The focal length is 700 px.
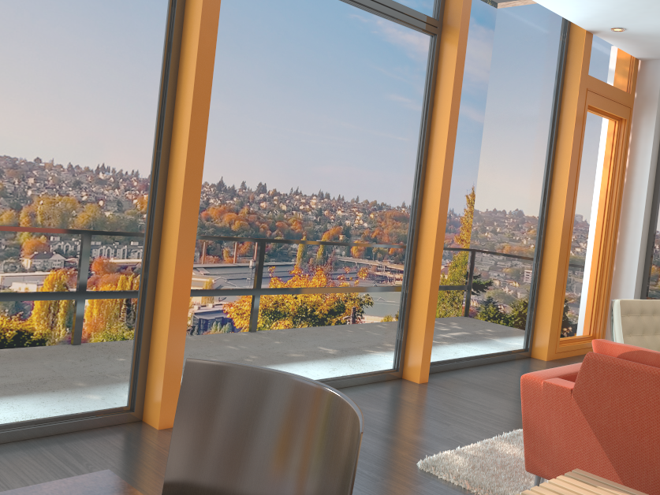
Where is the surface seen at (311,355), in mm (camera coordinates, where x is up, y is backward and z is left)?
(-728, -4740, 121)

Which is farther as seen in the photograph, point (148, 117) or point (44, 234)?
point (148, 117)

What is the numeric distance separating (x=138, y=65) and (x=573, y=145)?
442cm

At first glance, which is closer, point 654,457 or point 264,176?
point 654,457

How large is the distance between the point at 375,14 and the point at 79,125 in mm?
2271

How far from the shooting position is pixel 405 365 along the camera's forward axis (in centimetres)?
539

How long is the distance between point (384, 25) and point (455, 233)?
1.81 m

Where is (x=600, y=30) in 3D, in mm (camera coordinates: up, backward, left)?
(2023, -6403, -2520)

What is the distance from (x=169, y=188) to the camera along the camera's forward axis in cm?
374

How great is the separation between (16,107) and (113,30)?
628mm

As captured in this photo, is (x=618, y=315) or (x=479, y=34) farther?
(x=479, y=34)

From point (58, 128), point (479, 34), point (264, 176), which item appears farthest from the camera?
point (479, 34)

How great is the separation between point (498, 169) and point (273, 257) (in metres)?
2.58

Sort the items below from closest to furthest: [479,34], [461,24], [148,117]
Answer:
1. [148,117]
2. [461,24]
3. [479,34]

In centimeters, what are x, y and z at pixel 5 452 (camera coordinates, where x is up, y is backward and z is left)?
(-93, -325, 148)

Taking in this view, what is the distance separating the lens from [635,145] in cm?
740

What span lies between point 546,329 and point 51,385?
4.68 metres

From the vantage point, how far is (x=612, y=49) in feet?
23.3

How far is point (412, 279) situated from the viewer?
535 cm

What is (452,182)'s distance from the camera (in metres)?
5.60

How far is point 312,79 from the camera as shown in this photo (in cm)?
443

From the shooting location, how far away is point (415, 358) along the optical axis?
17.5 ft

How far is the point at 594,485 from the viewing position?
8.62ft
